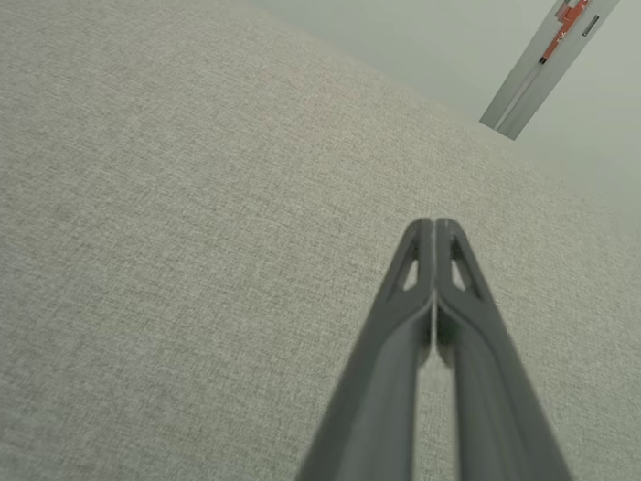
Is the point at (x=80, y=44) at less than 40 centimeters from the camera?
yes

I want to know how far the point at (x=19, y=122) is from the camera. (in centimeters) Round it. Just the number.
25

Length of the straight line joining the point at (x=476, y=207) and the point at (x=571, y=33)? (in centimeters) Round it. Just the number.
52

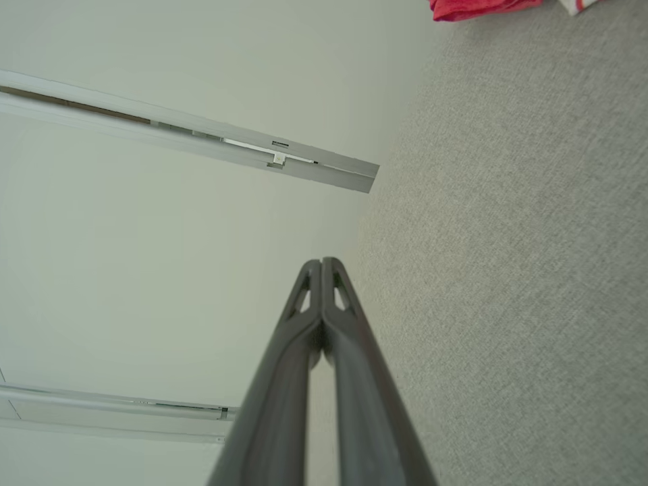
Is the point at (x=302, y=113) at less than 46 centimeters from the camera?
no

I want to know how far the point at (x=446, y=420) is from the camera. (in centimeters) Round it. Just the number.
22

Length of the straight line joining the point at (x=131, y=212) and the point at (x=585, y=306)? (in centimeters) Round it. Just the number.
87

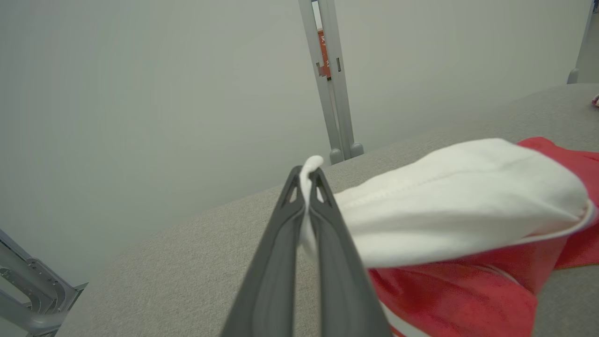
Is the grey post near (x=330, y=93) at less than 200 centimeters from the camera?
yes

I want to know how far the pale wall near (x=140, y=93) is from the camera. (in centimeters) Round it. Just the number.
54

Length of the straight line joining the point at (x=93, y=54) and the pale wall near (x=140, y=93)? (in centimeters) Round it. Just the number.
12

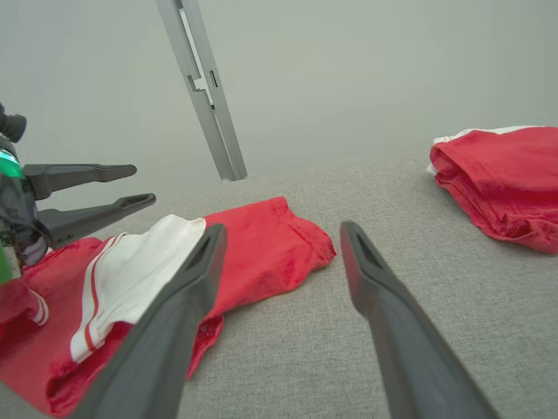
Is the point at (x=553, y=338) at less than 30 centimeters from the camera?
yes

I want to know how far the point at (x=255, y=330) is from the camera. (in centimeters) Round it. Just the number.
21

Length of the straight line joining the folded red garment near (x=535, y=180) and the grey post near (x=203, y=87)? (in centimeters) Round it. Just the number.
62

